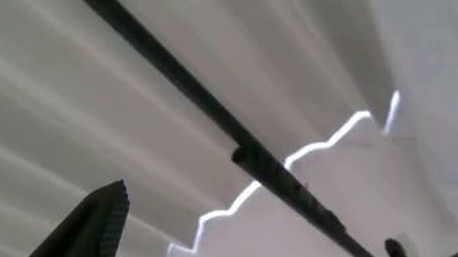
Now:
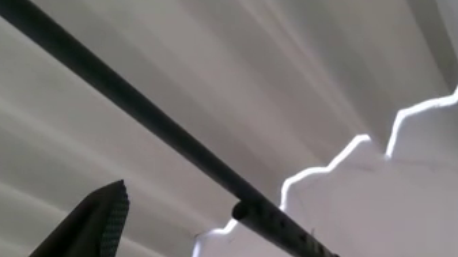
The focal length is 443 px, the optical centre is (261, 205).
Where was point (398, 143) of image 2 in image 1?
[396, 121]
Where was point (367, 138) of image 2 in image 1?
[367, 114]
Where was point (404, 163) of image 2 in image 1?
[400, 141]
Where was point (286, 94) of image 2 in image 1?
[288, 70]
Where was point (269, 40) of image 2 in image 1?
[274, 15]
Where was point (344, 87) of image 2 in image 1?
[345, 64]
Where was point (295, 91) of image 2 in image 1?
[297, 68]
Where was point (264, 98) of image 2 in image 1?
[267, 73]
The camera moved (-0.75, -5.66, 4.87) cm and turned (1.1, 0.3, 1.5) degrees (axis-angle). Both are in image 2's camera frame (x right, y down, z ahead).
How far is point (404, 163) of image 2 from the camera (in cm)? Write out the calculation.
In image 1: (400, 141)
Lens distortion: small
Corrected for the turn = (400, 141) rotated by (-1.1, -0.3, -1.5) degrees = (395, 146)
Shift in y = 146 - 163 = -17 px
Pixels from centre = 146 - 205 = -59 px
Depth = (focal length * move down - pixels from centre * move ahead) / shift = (443 * (-5.66) - (-59) * 4.87) / (-17) = (-2507.38 - (-287.33)) / (-17) = -2220.05 / (-17) = 130.6 cm
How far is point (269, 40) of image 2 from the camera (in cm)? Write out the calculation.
In image 1: (274, 15)
Lens distortion: small
Corrected for the turn = (274, 15) rotated by (-1.1, -0.3, -1.5) degrees = (267, 25)
Shift in y = 25 - 40 = -15 px
Pixels from centre = 25 - 205 = -180 px
Depth = (focal length * move down - pixels from centre * move ahead) / shift = (443 * (-5.66) - (-180) * 4.87) / (-15) = (-2507.38 - (-876.6)) / (-15) = -1630.78 / (-15) = 108.7 cm
